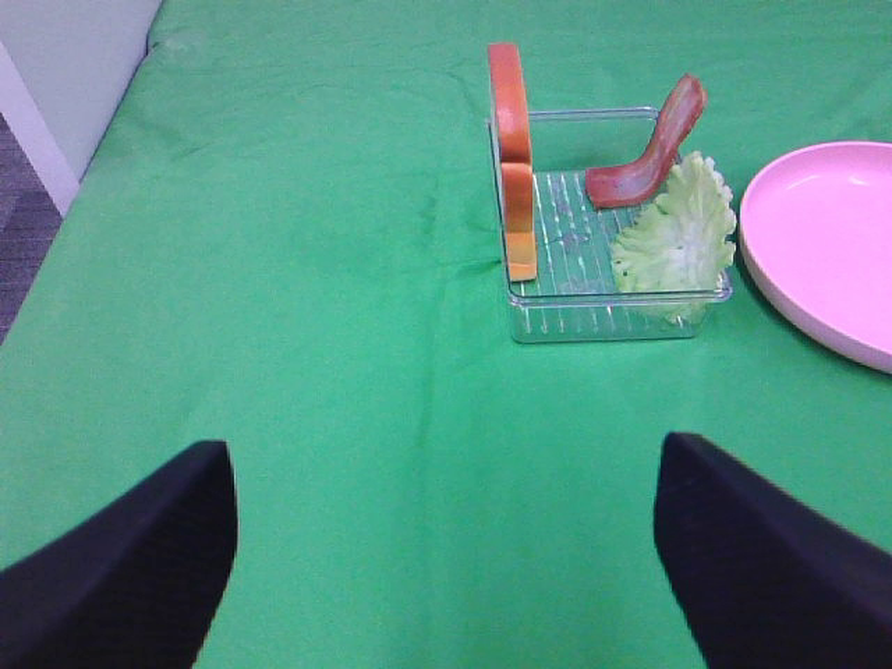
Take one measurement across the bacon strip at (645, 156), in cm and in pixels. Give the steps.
Real size ≈ 10.7 cm
Edges: (595, 206), (707, 97)
Apparent size = sqrt((707 - 595)^2 + (206 - 97)^2) = 156 px
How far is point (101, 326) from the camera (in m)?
0.455
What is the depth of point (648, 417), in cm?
40.7
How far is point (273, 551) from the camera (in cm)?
35.7
